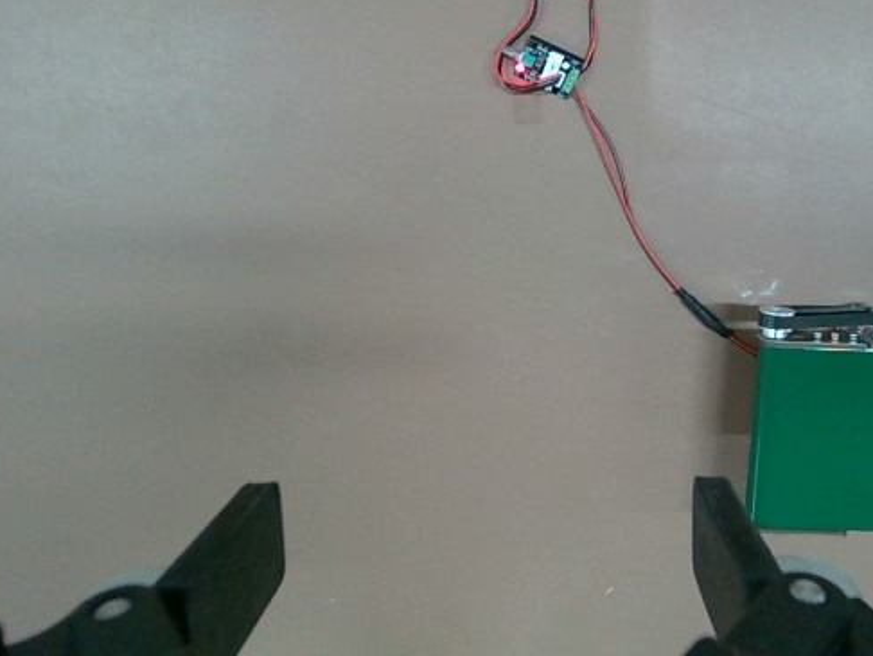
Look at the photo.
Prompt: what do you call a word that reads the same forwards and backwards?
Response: a palindrome

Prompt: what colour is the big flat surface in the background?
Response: greyish beige

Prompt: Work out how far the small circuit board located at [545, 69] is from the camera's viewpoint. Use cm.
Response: Somewhere near 56.2 cm.

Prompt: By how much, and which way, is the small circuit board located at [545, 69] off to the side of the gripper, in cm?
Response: 1.7 cm right.

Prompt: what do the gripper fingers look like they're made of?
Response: they look like they're made of hard plastic.

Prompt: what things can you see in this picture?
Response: circuit board, wires, battery-like block, gripper fingers

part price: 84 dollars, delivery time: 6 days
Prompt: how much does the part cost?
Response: the part costs 84 dollars.

